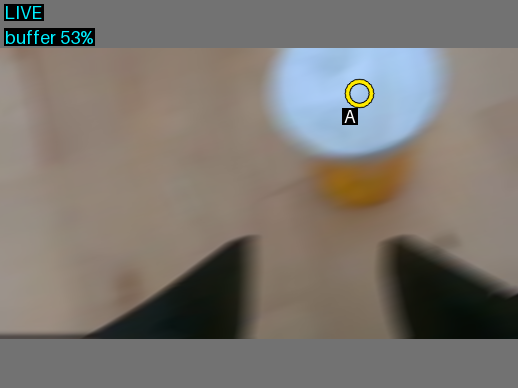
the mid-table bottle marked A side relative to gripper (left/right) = right
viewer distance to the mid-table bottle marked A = 4.2 in
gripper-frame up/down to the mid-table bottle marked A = up 1.6 in
